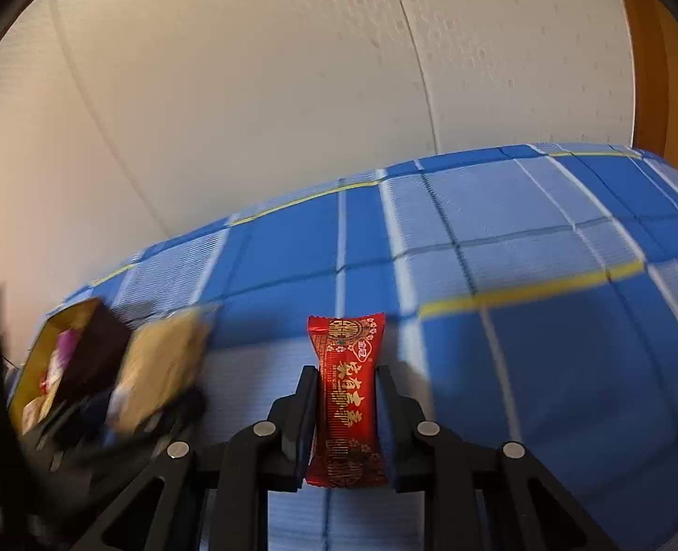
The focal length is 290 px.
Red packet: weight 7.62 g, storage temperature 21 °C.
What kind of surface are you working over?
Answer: I'm working over a blue plaid cloth with white, dark and yellow stripes.
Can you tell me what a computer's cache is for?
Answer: A cache keeps frequently used data close at hand so the computer can get to it faster.
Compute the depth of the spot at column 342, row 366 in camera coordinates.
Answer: ~0.109 m
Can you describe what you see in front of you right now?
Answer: A shiny red packet with gold lettering is between the dark jaws of my gripper, above a blue checked cloth. On the left, out of focus, are a tan packet and an open box with a few small colourful items in it. Behind the cloth is a pale, cream-coloured surface.
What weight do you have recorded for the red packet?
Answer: 7.62 g.
